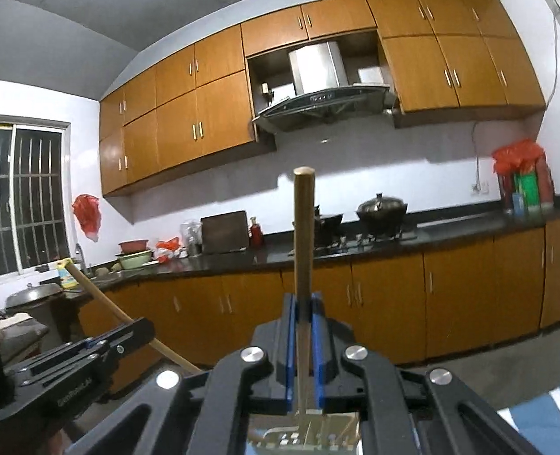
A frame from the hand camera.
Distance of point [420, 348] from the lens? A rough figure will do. The camera is 128cm from point [420, 348].
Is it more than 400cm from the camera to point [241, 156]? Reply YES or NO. NO
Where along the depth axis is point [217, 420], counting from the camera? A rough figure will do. Roughly 5cm.
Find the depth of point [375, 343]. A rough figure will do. Maybe 135cm.
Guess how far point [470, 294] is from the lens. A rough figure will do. About 116cm.
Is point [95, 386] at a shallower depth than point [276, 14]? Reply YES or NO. YES
